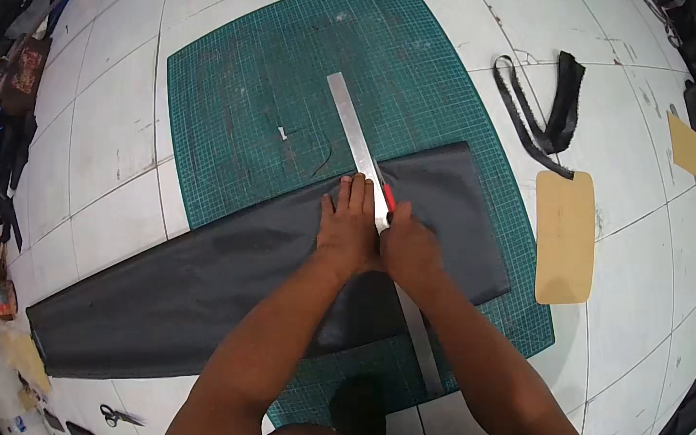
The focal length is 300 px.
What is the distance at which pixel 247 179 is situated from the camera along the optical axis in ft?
1.668

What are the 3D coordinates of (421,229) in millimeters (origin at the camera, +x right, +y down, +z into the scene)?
(98, 15, 387)

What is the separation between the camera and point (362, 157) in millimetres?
489

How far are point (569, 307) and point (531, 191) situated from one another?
9.89 inches

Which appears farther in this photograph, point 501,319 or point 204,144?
point 204,144

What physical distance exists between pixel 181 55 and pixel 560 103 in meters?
0.843

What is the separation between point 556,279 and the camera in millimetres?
452

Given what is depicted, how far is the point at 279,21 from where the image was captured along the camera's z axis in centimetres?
52.3

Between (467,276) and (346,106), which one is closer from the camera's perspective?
(467,276)

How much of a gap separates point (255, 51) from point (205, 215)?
347 millimetres

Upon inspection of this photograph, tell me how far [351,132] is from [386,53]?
0.180 meters

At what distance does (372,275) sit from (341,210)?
119mm

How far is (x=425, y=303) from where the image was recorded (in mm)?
333

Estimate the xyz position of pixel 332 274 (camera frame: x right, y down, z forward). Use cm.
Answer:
(-1.8, 6.4, 33.2)

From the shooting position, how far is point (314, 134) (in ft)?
1.645

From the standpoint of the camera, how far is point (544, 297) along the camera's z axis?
1.485ft

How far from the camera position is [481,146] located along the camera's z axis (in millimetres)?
476

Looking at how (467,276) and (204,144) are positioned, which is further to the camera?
(204,144)

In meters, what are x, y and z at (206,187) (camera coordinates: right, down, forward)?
(-0.269, -0.058, 0.515)

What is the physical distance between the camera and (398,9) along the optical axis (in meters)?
0.501

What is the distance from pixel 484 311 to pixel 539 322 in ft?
0.418
